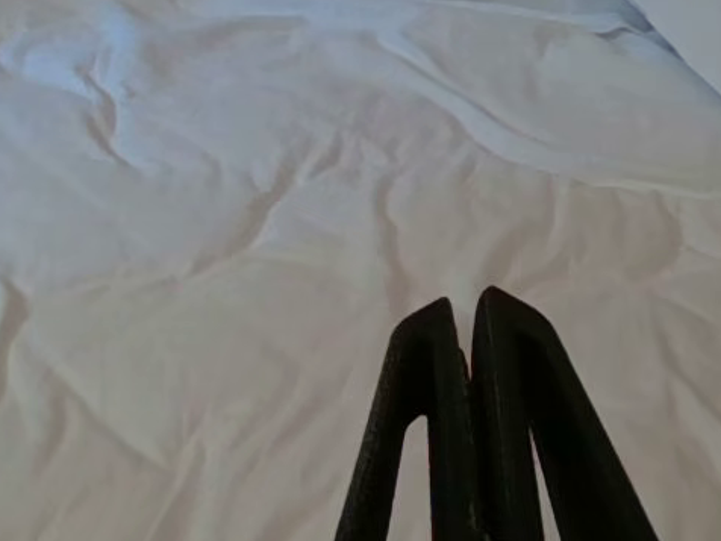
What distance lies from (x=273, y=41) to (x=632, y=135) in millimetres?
361

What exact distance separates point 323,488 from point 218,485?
0.057 metres

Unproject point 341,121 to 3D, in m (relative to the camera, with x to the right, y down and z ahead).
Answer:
(-0.014, -0.124, 0.844)

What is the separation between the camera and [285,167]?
2.593ft

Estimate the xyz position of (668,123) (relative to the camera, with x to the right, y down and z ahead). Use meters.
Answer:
(0.257, -0.121, 0.820)

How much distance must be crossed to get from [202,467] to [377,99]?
0.437m

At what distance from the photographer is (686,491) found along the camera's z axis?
50.7 centimetres

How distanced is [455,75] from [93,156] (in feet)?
1.071

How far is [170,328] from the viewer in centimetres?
63.0

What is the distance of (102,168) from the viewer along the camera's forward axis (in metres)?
0.794

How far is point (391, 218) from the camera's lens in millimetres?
725

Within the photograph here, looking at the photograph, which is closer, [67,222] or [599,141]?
[67,222]

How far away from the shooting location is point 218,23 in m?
1.000

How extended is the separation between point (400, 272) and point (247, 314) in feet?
0.359

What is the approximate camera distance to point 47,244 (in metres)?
0.711

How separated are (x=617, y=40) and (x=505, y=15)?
0.372ft

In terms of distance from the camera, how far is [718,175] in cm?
75.4

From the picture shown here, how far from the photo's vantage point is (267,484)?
522mm

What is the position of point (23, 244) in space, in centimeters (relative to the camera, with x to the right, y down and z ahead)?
(-24.2, -1.8, 71.5)
